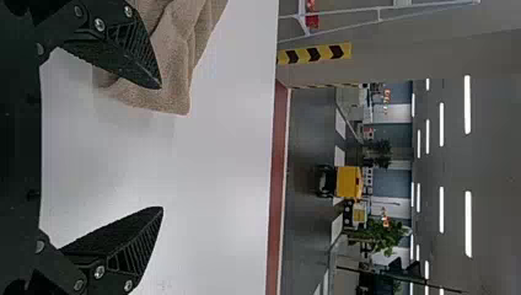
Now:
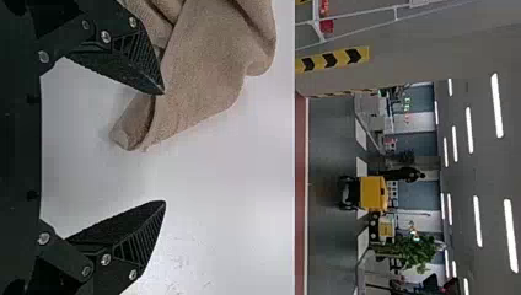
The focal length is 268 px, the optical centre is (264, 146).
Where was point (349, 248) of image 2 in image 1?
[323, 234]
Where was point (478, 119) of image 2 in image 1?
[449, 116]
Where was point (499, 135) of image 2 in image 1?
[467, 132]
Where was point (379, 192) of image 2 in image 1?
[354, 181]
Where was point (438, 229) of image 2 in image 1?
[406, 215]
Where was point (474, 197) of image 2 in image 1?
[441, 188]
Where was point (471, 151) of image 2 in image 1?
[441, 145]
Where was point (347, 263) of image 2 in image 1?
[321, 247]
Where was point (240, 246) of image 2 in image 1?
[219, 259]
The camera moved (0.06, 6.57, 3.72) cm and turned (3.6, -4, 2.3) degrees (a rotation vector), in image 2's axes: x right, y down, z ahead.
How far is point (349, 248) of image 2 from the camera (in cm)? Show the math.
In image 1: (323, 234)
Lens distortion: small
Without the rotation = (323, 234) rotated by (-3.6, 4, -2.3) degrees = (349, 252)
Parallax in y = 252 - 248 = 4 px, too small to triangulate
Depth: about 520.4 cm
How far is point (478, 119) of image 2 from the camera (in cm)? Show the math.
In image 1: (449, 116)
Lens distortion: small
Without the rotation = (449, 116) rotated by (-3.6, 4, -2.3) degrees = (476, 124)
Parallax in y = 124 - 119 = 5 px, too small to triangulate
Depth: about 645.1 cm
